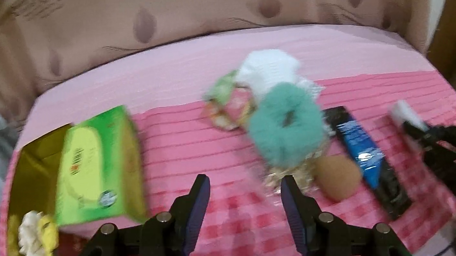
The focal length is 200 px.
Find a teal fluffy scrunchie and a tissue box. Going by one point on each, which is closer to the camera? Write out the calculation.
Teal fluffy scrunchie: at (286, 131), depth ~ 18.3 cm
Tissue box: at (100, 171), depth ~ 14.2 cm
Depths: 14.2 < 18.3
Closer: tissue box
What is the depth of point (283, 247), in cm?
15.7
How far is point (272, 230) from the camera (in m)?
0.169
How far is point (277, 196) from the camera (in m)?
0.189
